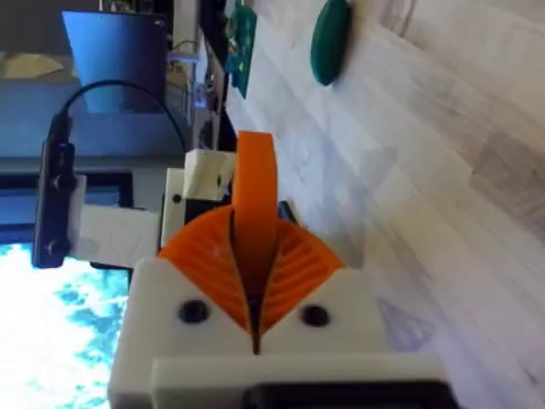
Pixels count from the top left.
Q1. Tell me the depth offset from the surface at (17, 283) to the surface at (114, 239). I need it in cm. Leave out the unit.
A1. -208

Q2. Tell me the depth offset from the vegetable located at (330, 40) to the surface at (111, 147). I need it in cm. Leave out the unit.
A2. 263

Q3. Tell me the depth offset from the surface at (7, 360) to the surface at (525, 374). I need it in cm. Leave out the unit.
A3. -191

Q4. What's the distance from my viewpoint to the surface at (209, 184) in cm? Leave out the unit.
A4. 36

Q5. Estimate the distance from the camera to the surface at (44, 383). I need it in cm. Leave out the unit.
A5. 216

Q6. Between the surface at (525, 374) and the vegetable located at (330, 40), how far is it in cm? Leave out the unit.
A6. 33

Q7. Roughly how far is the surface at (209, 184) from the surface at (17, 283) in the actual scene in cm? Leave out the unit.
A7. 266

